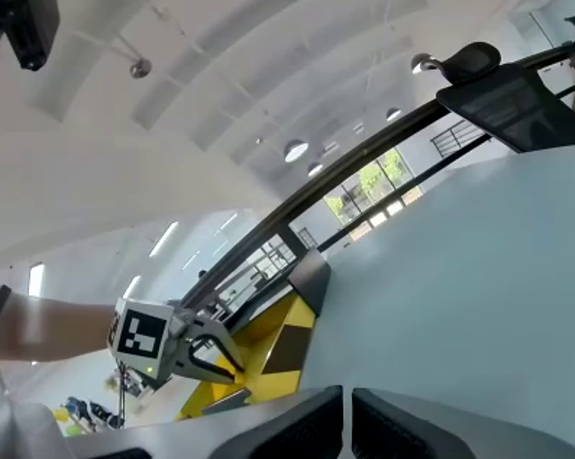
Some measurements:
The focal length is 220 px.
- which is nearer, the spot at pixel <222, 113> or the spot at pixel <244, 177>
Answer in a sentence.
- Of the spot at pixel <244, 177> and the spot at pixel <222, 113>, the one nearer the lens is the spot at pixel <222, 113>.
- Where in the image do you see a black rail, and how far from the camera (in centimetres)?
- <364, 149>, 77.2 cm
